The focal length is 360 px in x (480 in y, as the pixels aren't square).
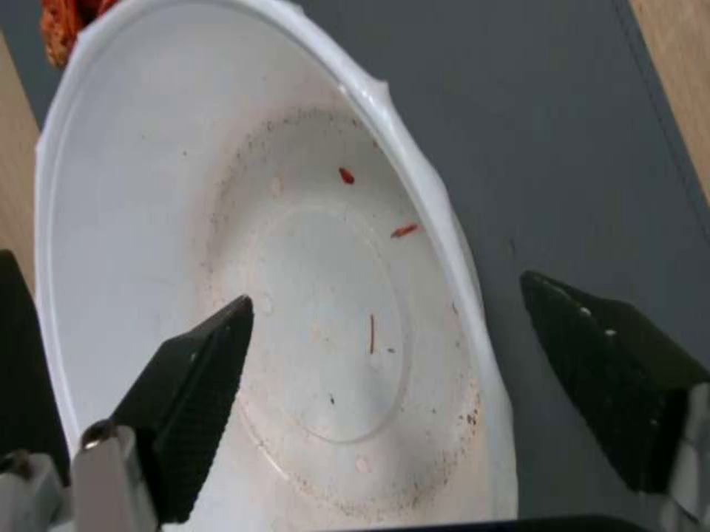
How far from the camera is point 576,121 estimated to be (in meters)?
0.149

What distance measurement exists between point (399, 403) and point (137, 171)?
0.561ft

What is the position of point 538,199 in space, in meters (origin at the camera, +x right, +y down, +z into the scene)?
(0.082, -0.022, 0.161)

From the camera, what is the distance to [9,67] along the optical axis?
0.364 meters

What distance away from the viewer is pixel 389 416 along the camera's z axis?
0.704 ft

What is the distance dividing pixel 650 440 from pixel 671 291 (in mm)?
106

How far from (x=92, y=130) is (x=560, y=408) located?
0.782 ft

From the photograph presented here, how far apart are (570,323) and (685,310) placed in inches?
3.78

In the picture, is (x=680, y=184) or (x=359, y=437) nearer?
(x=680, y=184)

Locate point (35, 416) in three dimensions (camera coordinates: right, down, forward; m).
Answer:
(-0.342, 0.120, 0.379)

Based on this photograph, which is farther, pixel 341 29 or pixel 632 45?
pixel 341 29

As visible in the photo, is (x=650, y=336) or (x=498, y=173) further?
(x=498, y=173)

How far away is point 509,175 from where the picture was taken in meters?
0.165

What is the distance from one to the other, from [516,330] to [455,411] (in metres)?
0.047

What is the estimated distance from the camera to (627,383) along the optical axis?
0.248 ft

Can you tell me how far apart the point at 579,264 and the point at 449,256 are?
8.4 cm

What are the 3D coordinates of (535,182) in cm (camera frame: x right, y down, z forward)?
(8.0, -2.8, 16.0)

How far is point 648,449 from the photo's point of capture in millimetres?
71

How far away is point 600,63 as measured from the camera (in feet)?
0.467

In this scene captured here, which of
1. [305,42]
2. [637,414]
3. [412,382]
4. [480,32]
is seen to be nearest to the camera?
[637,414]

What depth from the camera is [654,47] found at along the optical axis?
0.141 meters

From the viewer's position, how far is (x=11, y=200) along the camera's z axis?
418mm

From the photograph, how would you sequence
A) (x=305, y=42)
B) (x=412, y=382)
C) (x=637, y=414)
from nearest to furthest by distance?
(x=637, y=414), (x=305, y=42), (x=412, y=382)
